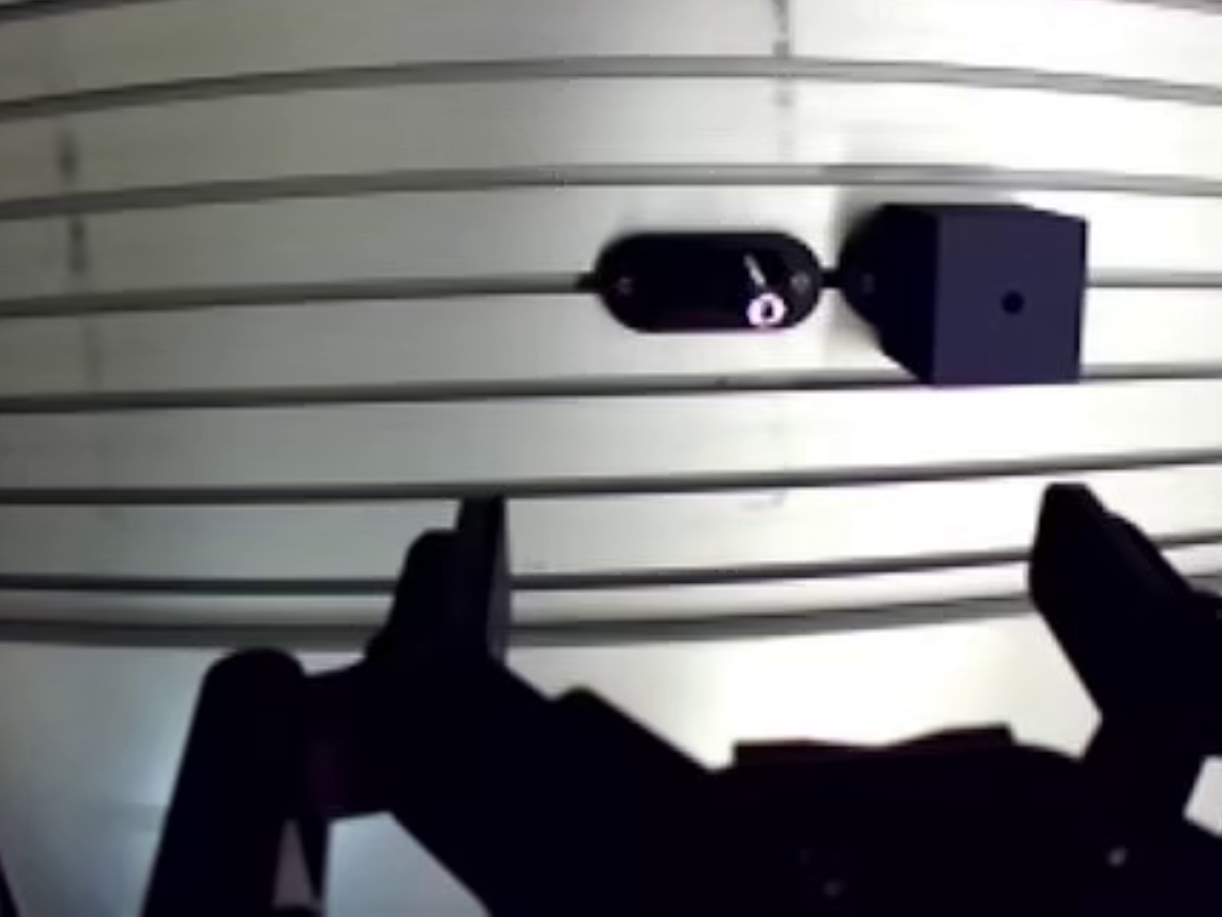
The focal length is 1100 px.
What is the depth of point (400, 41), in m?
0.479
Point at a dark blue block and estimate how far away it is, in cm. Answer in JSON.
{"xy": [972, 294], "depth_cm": 44.7}
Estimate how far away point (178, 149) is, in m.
0.486
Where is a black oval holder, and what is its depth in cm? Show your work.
Location: (673, 286)
Opposite edges: (705, 232), (705, 331)
Span in the image = 331 - 232 = 99 px
True span ~ 4.7 cm
Distance = focal length * true span / span in the image = 1100 * 4.7 / 99 = 52.2 cm
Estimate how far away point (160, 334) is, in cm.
50.7
